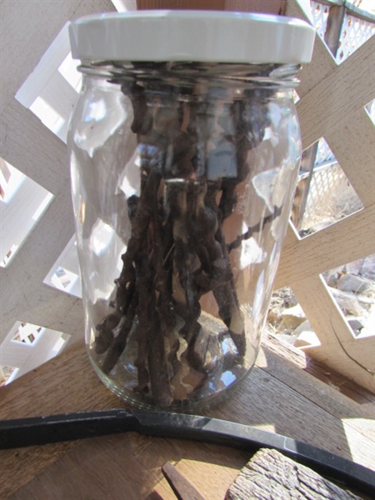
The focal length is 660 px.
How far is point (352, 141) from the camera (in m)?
0.373
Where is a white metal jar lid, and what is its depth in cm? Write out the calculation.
Location: (191, 37)
Opposite edges: (71, 35), (312, 38)
Apparent size = sqrt((312 - 71)^2 + (38 - 35)^2) = 241 px
Physical size: about 8.4 cm
Depth = focal length * physical size / apparent size = 660 * 8.4 / 241 = 23.0 cm
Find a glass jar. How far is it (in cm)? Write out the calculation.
Location: (182, 194)
Opposite edges: (165, 407), (195, 14)
Apparent size = sqrt((195 - 165)^2 + (407 - 14)^2) = 394 px
Physical size: about 16.8 cm
Depth = focal length * physical size / apparent size = 660 * 16.8 / 394 = 28.1 cm
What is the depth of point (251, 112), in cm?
27.0
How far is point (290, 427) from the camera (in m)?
0.308
